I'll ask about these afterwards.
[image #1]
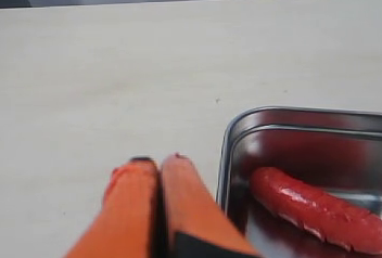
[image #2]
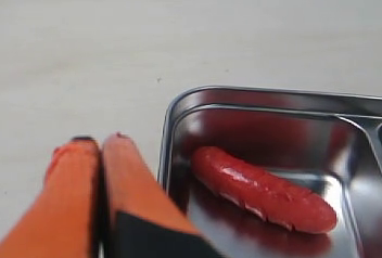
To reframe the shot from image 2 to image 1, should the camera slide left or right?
Left.

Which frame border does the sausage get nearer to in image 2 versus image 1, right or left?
Left.

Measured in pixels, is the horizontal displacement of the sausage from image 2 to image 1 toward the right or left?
Right.

